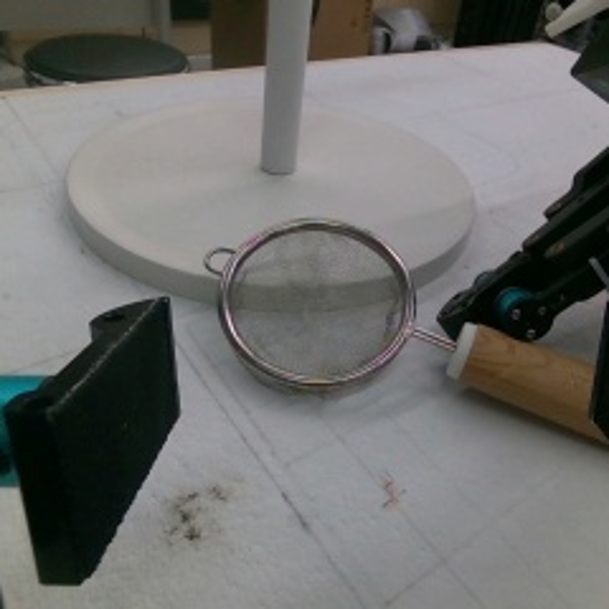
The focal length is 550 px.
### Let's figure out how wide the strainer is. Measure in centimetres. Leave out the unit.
7.3

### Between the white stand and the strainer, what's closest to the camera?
strainer

